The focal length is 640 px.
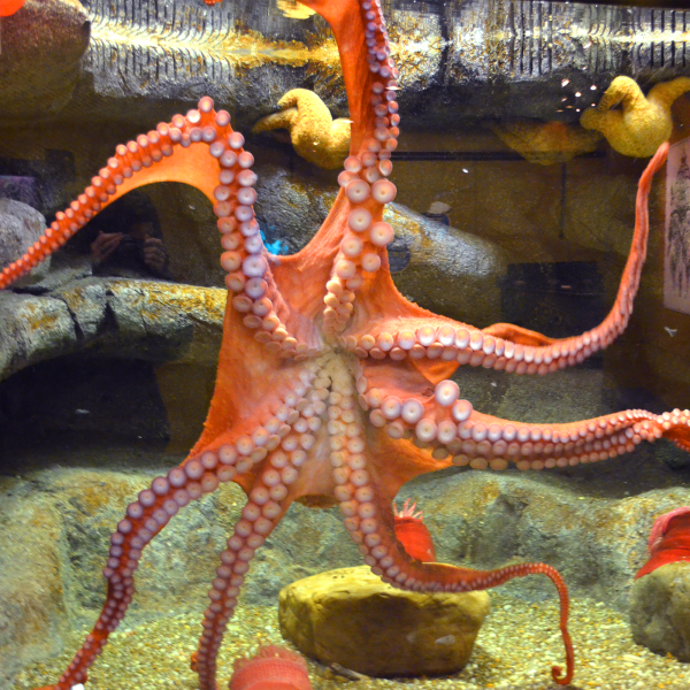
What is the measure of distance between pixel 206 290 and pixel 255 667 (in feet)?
2.26

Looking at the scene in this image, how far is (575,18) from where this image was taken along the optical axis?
4.62 ft

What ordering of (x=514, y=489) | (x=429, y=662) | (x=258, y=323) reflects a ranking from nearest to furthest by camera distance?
(x=258, y=323)
(x=429, y=662)
(x=514, y=489)

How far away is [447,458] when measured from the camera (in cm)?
110

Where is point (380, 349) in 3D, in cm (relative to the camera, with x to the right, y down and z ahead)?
(6, 1, 109)

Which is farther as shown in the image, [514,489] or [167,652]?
[514,489]

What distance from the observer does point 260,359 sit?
111 centimetres

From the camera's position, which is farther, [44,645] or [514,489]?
[514,489]

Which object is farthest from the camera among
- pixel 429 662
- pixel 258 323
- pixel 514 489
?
pixel 514 489

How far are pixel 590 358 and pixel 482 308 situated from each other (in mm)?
242

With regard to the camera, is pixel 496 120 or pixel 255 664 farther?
pixel 496 120

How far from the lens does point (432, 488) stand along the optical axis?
1.41m

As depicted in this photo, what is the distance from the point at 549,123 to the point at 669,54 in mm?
322

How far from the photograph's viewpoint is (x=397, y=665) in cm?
123

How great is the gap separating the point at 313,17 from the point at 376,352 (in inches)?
24.4

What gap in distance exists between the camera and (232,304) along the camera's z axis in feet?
3.46

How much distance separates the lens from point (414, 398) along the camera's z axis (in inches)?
41.6

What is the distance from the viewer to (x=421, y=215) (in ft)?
4.09

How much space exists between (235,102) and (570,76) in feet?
2.42

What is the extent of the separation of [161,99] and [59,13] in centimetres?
20

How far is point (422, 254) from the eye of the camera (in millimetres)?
1278

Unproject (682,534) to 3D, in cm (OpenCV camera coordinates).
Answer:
(72, 41, 137)

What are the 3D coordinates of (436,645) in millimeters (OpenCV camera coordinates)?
(178, 586, 1245)
